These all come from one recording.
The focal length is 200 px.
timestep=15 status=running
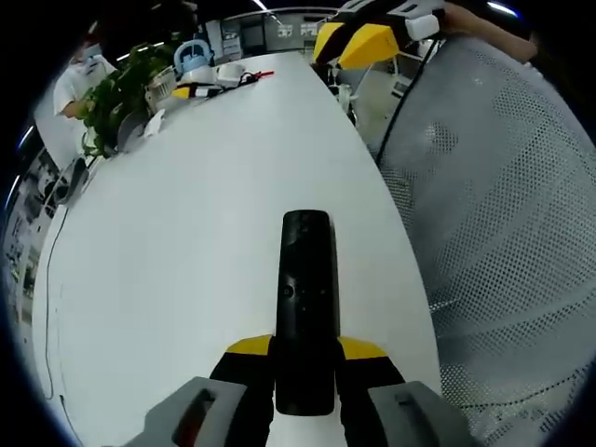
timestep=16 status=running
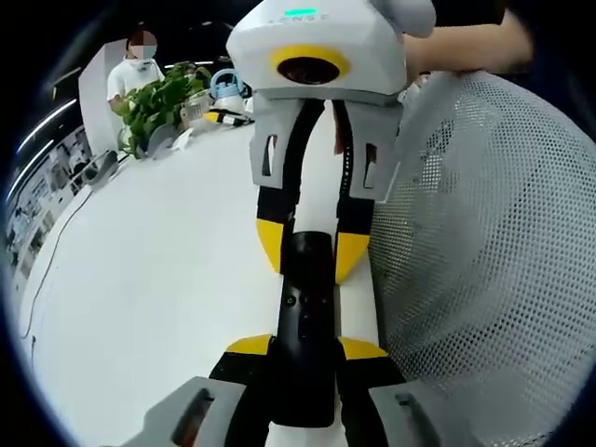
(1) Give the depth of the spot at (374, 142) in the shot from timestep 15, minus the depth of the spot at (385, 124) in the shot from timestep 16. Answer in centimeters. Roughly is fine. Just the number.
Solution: 13
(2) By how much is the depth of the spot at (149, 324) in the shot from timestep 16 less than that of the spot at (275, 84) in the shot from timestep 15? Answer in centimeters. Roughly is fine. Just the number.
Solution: 27
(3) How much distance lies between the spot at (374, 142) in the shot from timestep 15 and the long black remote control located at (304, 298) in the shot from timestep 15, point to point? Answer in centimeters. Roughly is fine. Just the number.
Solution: 21
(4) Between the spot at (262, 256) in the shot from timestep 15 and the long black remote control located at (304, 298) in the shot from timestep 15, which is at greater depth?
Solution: spot at (262, 256) in the shot from timestep 15
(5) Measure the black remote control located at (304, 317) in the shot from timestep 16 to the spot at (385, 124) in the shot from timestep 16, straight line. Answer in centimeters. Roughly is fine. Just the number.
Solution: 12
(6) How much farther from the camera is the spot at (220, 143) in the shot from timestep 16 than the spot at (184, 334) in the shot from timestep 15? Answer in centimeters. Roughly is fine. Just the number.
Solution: 27
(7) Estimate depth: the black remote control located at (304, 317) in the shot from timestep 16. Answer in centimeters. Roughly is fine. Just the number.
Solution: 12
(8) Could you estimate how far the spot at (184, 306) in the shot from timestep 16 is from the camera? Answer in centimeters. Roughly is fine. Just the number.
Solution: 14
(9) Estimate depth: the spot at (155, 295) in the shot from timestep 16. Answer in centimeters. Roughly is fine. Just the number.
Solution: 14
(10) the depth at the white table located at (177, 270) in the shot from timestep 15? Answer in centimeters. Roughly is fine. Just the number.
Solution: 15
